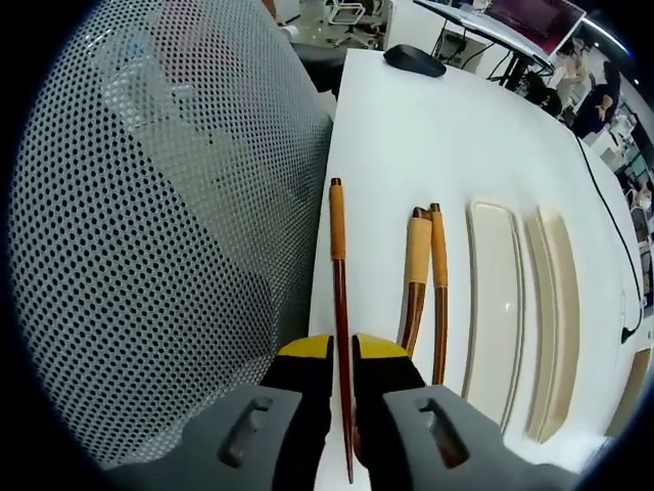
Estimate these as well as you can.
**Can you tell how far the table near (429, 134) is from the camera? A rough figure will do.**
I'd estimate 19 cm.

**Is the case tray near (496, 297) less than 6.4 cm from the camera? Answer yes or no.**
no

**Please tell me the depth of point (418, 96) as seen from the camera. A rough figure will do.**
It's about 22 cm away.

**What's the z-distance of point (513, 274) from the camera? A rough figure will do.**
Its depth is about 13 cm.

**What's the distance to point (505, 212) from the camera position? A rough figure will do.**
16 cm or so.

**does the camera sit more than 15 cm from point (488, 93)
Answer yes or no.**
yes

